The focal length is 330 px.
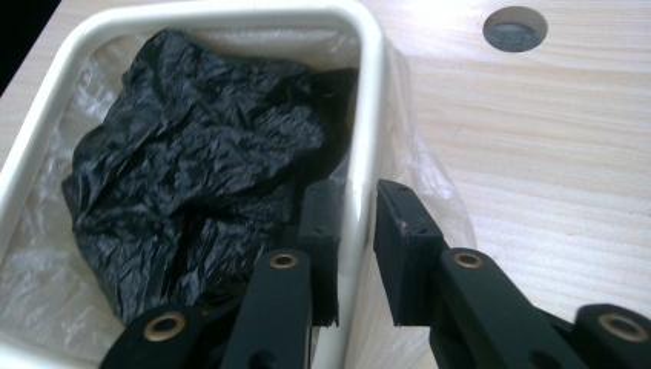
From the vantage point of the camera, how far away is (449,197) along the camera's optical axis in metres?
0.247

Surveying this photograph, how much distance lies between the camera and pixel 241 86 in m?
0.142

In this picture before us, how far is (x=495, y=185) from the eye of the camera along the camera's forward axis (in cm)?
24.3

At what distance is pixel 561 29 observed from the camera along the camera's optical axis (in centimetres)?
27.5

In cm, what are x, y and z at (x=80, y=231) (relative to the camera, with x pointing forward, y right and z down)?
(11.7, -8.7, 1.6)

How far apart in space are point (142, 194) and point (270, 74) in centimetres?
7.3

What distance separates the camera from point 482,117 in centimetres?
26.3

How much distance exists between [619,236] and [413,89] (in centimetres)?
17.7

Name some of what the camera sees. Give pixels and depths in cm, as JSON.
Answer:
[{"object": "black bag", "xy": [200, 146], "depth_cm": 12.4}]

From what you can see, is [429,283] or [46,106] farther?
[46,106]

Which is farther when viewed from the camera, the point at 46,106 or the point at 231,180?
the point at 46,106

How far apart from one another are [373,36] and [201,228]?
92mm

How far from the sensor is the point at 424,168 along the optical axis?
25.8 centimetres

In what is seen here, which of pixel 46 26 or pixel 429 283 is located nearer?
pixel 429 283

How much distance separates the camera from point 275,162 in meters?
0.128

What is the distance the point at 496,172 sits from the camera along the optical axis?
0.246 meters

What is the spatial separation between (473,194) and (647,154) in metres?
0.118

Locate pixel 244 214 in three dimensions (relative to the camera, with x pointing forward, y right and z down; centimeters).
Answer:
(12.6, -3.0, 1.1)
